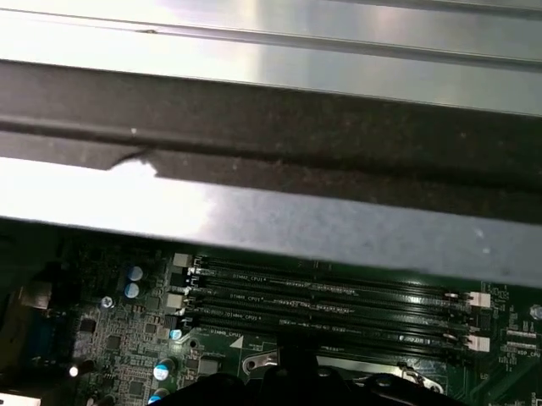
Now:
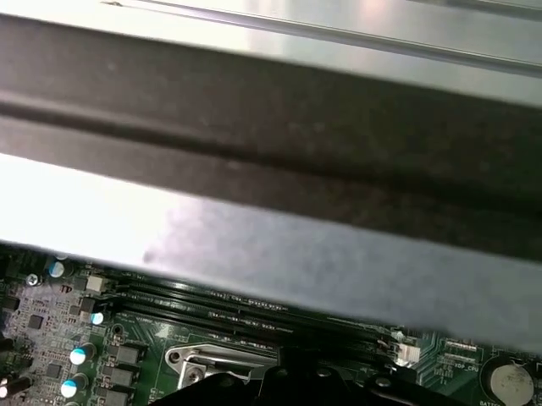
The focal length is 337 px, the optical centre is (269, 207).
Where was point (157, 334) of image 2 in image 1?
[231, 345]
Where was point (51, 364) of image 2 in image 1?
[132, 381]
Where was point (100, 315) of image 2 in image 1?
[178, 331]
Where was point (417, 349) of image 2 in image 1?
[487, 340]
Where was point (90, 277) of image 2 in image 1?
[168, 296]
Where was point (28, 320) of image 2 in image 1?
[106, 341]
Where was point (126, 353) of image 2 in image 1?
[207, 366]
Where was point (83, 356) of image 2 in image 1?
[166, 372]
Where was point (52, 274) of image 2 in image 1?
[128, 295]
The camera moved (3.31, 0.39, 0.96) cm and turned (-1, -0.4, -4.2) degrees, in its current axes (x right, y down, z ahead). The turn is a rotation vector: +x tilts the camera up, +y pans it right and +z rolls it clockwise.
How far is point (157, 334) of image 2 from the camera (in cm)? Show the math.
Same point in image 1: (231, 345)
Lens distortion: small
Without the rotation = (231, 345) rotated by (1, 0.4, 4.2) degrees = (224, 335)
Parallax in x = 224 − 157 = 67 px
Pixels from centre = 224 − 269 = -45 px
Depth = (focal length × move right − pixels from centre × move ahead) / parallax = (337 × 3.31 − (-45) × 0.96) / 67 = (1115.47 − (-43.2)) / 67 = 1158.67 / 67 = 17.3 cm
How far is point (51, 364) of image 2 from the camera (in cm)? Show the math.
Same point in image 1: (132, 381)
Lens distortion: small
Without the rotation = (132, 381) rotated by (1, 0.4, 4.2) degrees = (124, 363)
Parallax in x = 124 − 51 = 73 px
Pixels from centre = 124 − 269 = -145 px
Depth = (focal length × move right − pixels from centre × move ahead) / parallax = (337 × 3.31 − (-145) × 0.96) / 73 = (1115.47 − (-139.2)) / 73 = 1254.67 / 73 = 17.2 cm
